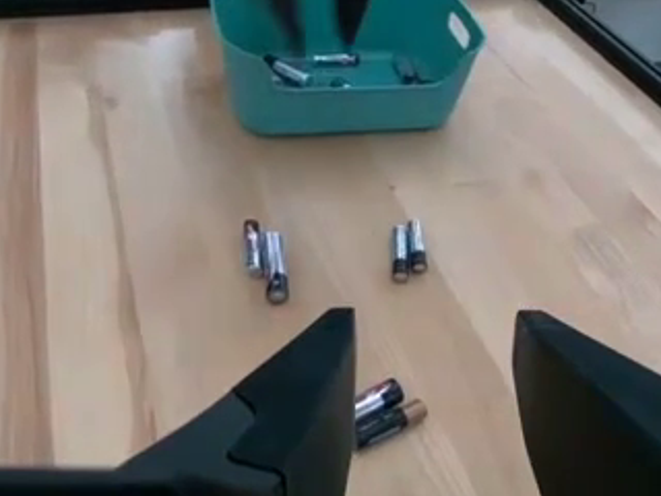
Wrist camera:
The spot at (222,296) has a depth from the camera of 40.4 centimetres.
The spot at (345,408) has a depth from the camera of 8.8 centimetres.
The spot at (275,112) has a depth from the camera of 49.3 centimetres.
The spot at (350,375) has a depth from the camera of 9.0 centimetres.
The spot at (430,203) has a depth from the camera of 47.9 centimetres.
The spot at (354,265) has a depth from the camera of 43.0 centimetres.
